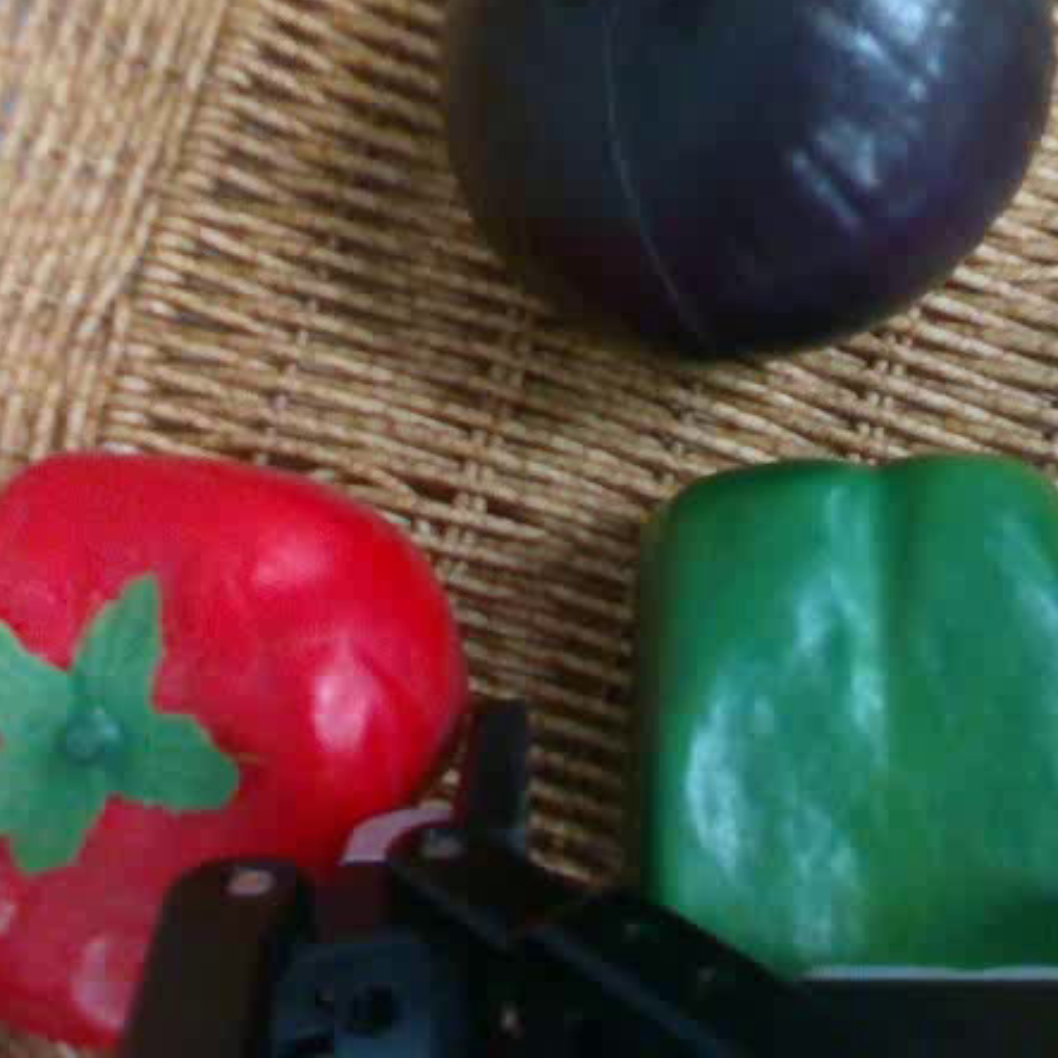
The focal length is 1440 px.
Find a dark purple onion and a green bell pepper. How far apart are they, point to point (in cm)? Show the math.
Dark purple onion: pixel (743, 106), depth ≈ 17.1 cm
Green bell pepper: pixel (901, 700), depth ≈ 17.0 cm
Offset in the image plane ≈ 7.3 cm
Depth offset = 17.1 - 17.0 = 0.1 cm
Straight-line distance = √(offset in the image plane² + depth offset²) = √(7.3² + 0.1²) = 7.3 cm
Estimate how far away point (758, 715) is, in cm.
17.0
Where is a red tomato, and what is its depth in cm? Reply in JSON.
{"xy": [149, 724], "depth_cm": 16.6}
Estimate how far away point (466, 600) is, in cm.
23.0
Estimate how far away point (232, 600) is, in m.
0.169
